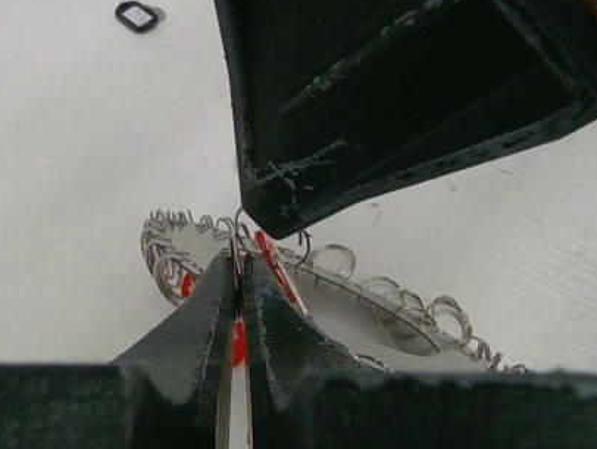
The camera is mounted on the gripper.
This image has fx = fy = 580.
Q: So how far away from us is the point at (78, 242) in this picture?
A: 31.7 cm
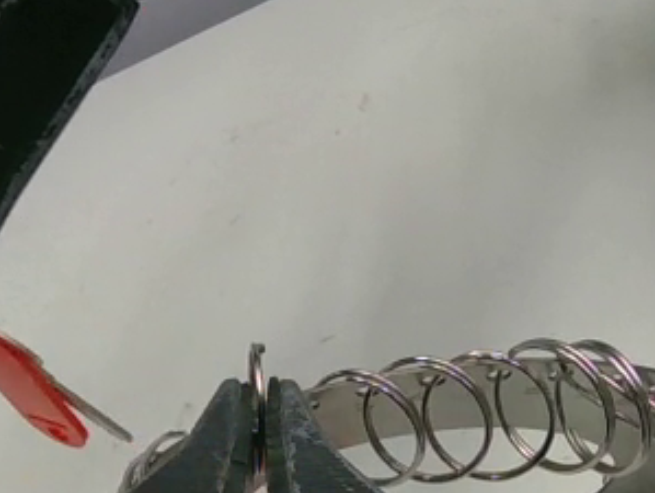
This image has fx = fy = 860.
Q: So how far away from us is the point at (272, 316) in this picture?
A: 39.4 cm
